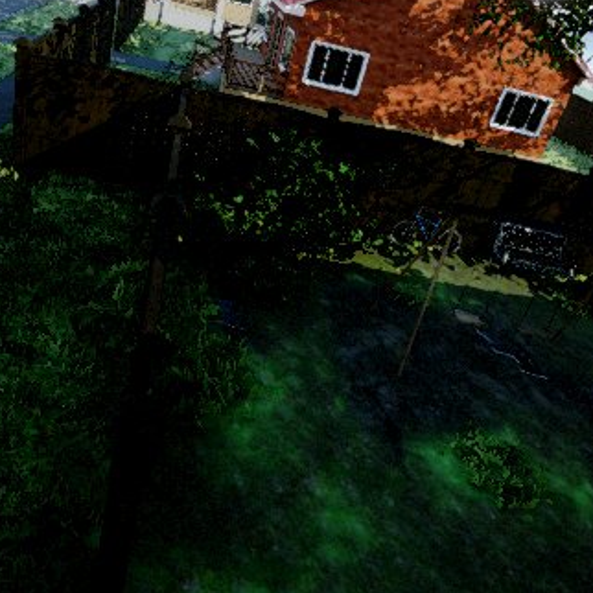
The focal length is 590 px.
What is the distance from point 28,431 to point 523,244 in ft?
38.4

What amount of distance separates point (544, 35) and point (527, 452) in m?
9.86

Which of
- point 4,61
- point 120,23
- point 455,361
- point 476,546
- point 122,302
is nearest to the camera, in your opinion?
point 476,546

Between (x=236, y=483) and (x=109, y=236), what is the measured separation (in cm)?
542

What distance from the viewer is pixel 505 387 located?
937 centimetres

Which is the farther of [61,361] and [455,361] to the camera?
[455,361]

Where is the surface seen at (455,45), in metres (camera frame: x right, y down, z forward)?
(5.31, -8.43, 19.64)

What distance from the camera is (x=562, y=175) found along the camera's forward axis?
13238mm

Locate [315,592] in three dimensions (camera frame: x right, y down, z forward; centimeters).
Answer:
(16, 263, 541)

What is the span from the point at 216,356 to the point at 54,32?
8974 millimetres

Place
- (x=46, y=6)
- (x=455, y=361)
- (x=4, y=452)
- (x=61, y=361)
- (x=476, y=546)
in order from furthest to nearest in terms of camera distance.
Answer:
(x=46, y=6) > (x=455, y=361) > (x=61, y=361) > (x=476, y=546) > (x=4, y=452)

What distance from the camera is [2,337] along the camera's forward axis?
717cm

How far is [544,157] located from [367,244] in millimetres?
18113

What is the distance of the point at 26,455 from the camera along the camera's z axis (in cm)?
589

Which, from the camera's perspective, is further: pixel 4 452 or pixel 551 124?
pixel 551 124

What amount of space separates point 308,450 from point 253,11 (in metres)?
43.7

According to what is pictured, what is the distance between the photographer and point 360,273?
11293 millimetres

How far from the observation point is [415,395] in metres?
8.53

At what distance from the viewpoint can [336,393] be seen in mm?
7982

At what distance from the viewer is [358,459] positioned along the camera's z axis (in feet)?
23.1

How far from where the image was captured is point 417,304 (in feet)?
35.7

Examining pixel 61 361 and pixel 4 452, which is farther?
pixel 61 361

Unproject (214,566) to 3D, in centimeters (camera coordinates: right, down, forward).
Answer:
(-74, 240, 536)
